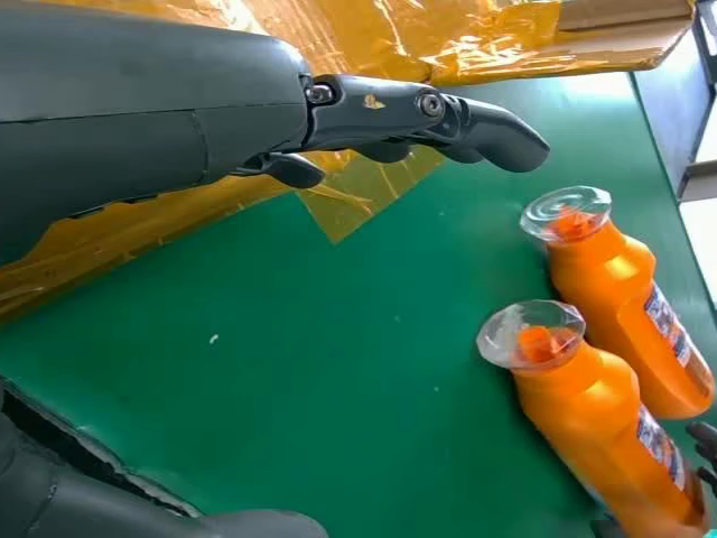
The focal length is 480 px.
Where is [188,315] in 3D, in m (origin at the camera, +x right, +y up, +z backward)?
(-0.044, -0.012, -0.129)

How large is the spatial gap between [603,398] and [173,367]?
0.178 meters

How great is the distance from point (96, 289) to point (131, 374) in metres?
0.022

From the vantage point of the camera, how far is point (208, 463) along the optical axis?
12.6 centimetres

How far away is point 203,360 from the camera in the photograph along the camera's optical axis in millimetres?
129

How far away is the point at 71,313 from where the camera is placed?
11.1cm

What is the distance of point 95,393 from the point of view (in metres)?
0.112

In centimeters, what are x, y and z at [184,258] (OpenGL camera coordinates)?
(-4.5, 0.3, -13.0)

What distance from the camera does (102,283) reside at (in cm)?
11.6

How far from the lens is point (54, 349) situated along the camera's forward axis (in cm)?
10.8

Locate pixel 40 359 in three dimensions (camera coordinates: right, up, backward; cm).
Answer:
(-6.7, -1.9, -10.7)

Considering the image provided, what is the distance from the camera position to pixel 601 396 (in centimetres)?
20.5

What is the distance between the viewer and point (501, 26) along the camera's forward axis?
0.743ft

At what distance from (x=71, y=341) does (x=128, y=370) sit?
14 mm

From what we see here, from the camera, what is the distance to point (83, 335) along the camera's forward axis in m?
0.112
